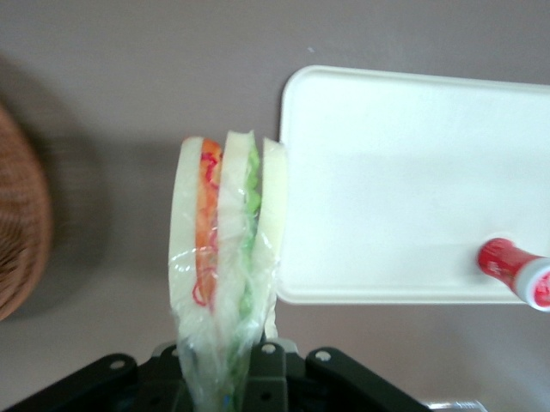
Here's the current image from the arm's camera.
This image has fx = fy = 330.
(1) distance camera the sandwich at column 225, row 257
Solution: Roughly 116 millimeters
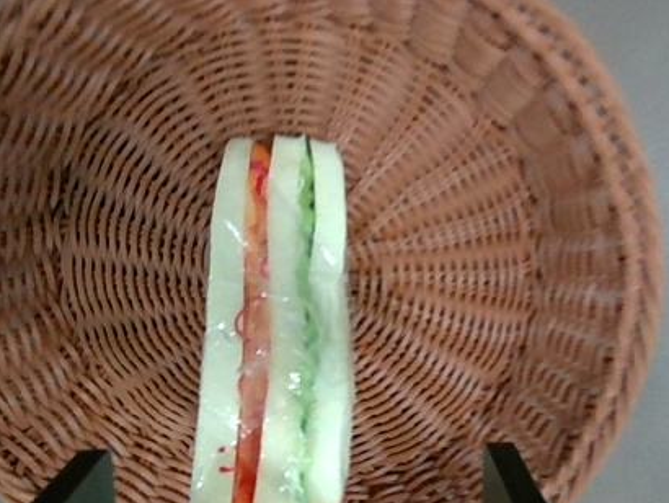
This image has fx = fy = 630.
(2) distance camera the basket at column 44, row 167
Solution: Roughly 281 millimeters
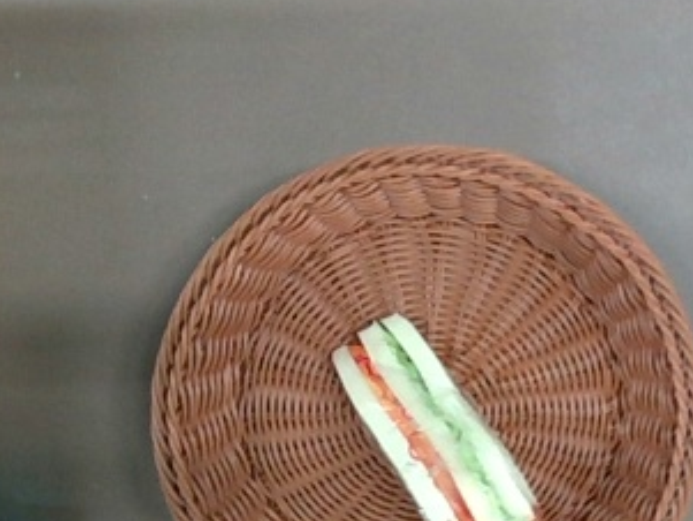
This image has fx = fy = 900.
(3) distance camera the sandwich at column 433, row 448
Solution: Roughly 436 millimeters
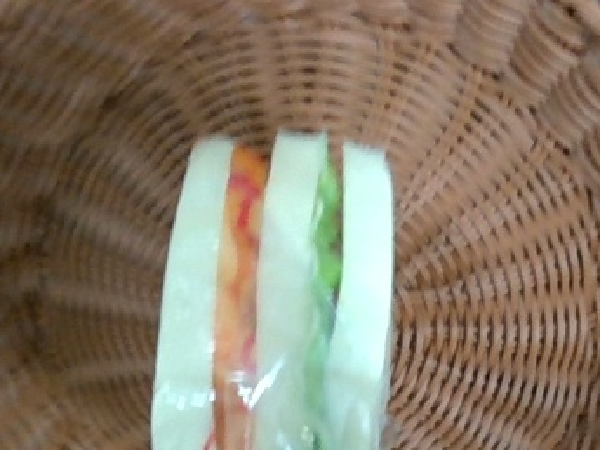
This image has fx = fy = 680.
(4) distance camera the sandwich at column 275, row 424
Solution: Roughly 112 millimeters
